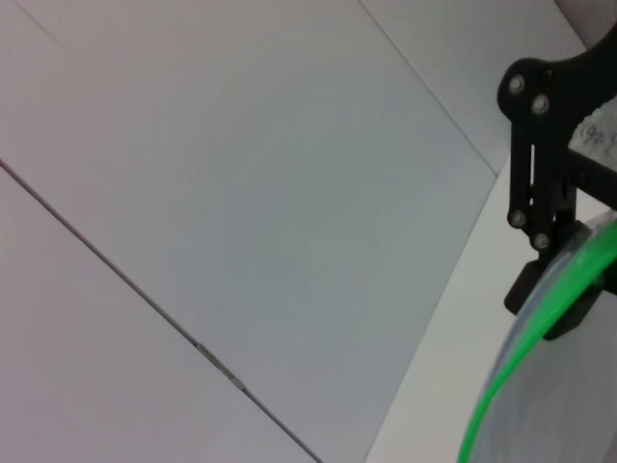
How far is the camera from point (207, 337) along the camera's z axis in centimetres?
45.9

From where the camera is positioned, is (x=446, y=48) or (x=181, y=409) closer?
(x=181, y=409)

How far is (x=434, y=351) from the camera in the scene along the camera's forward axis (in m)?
0.570

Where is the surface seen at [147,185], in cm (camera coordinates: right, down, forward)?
(-11.8, -3.7, 44.9)

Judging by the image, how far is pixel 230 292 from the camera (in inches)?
18.69

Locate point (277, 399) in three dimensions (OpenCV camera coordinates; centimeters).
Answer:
(-2.1, 13.7, 48.5)

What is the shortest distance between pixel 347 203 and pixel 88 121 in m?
0.240

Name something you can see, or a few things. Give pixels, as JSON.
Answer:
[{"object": "zipper", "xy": [482, 406]}]

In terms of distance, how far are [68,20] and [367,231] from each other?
12.22 inches

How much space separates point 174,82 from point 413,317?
31.6 cm

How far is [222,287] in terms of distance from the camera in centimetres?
47.1

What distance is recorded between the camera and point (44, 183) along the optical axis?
0.410m

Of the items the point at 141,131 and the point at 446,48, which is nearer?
the point at 141,131

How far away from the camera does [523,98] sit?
0.457 feet

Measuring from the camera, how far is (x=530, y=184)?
5.87 inches

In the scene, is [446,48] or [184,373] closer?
[184,373]

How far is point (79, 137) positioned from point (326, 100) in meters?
0.232

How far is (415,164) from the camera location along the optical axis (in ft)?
2.022
